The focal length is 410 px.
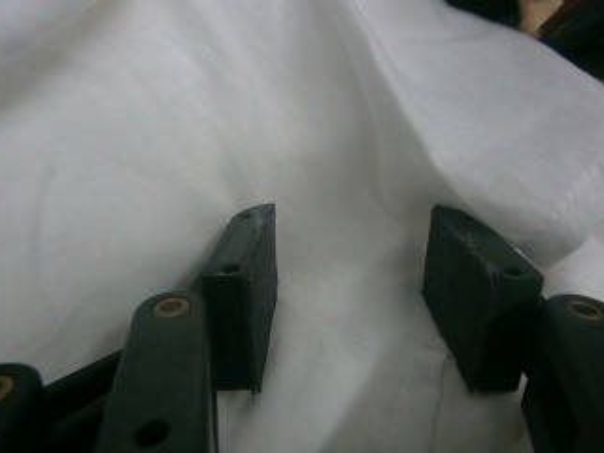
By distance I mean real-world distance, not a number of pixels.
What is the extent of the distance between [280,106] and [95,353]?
110 mm

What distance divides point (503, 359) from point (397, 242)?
6.0cm

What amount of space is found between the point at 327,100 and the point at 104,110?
0.272 feet

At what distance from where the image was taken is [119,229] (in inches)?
4.95

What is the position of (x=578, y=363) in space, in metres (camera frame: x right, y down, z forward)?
(0.040, 0.020, 0.057)

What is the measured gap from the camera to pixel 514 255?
0.079 m

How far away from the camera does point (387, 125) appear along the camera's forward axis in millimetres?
138

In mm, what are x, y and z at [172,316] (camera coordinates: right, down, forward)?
(-22, 15, 70)

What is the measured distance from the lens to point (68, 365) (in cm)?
9.8

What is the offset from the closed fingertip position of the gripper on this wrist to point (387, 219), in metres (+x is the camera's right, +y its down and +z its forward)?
(0.016, -0.010, 0.025)

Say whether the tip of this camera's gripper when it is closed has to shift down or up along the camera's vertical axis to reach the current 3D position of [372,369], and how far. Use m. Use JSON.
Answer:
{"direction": "down", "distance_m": 0.028}

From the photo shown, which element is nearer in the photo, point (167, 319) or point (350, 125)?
point (167, 319)

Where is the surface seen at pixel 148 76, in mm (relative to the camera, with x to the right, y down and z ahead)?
(-60, -59, 161)

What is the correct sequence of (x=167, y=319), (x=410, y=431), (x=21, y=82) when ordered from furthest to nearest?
(x=21, y=82) → (x=410, y=431) → (x=167, y=319)

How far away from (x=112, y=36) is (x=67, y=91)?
0.032 m

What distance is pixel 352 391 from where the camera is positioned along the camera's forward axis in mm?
97

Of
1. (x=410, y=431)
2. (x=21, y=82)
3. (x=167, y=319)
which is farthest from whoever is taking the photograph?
(x=21, y=82)

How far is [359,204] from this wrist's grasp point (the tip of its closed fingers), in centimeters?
3.4

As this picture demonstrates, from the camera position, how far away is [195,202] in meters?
0.136

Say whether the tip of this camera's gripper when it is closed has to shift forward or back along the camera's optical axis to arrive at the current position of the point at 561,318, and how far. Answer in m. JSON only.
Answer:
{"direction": "back", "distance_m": 0.046}

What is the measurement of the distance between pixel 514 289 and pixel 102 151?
0.430 feet

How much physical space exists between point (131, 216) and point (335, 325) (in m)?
0.071

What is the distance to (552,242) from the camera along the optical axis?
0.323 ft

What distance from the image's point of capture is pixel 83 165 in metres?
0.136

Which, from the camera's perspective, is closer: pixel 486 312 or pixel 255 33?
pixel 486 312

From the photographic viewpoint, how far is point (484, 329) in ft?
0.250
